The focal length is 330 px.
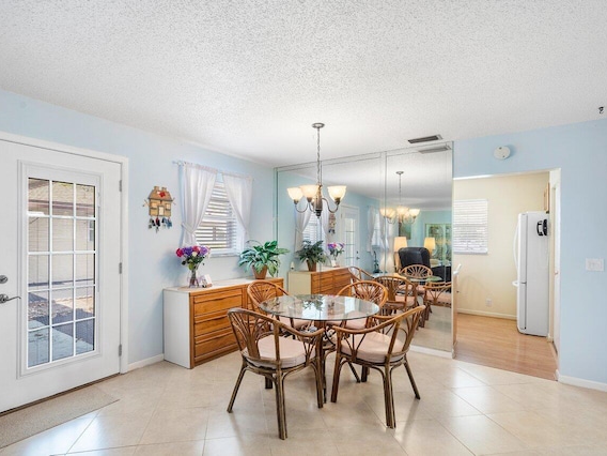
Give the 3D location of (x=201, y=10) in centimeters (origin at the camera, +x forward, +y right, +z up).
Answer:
(166, -52, 111)

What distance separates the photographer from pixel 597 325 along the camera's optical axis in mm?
3155

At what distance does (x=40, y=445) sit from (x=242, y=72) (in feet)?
9.42

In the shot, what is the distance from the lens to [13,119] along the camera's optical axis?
2.60m

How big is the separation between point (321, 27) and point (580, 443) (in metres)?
3.16

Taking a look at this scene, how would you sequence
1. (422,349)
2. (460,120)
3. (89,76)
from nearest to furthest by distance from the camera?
(89,76)
(460,120)
(422,349)

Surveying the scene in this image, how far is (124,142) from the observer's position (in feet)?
11.0

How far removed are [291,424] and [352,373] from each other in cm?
113

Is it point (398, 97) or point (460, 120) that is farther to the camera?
point (460, 120)

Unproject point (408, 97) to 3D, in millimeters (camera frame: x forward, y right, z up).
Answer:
(2720, 868, 1073)

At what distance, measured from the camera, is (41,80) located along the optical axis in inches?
94.7

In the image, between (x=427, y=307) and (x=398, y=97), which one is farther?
(x=427, y=307)

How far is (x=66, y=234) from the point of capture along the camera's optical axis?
2.91 m

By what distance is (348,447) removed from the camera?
215cm

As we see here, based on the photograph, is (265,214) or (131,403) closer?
(131,403)

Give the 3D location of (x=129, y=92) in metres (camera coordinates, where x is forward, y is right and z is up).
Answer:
(2.61, -1.40, 1.09)

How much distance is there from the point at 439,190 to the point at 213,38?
3151 millimetres

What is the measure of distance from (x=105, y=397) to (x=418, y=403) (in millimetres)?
2681

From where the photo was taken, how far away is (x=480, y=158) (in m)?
3.79

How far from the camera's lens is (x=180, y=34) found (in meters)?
1.86

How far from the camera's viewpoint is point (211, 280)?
4024mm

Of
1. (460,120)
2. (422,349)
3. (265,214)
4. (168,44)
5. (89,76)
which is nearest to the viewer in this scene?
(168,44)

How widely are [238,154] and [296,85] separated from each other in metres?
2.24
